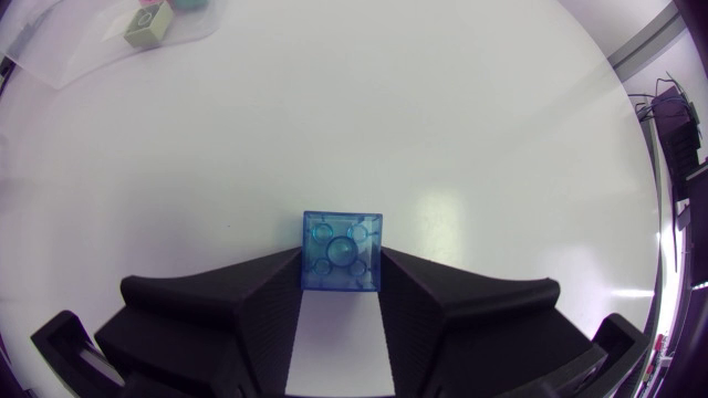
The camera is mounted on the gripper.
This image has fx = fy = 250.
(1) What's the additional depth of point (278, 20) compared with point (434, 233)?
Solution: 0.025 m
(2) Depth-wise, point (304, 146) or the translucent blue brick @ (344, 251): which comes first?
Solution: The translucent blue brick @ (344, 251)
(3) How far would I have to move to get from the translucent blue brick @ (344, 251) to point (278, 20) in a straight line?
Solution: 0.165 m
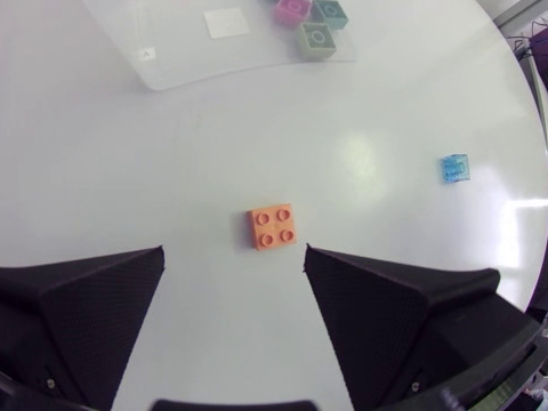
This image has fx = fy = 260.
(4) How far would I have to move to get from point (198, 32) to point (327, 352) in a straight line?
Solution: 0.338 m
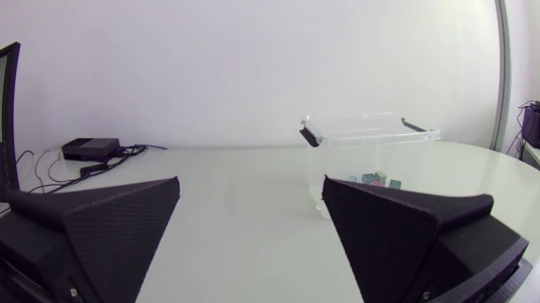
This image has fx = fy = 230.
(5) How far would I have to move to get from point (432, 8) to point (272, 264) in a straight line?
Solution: 1.107 m
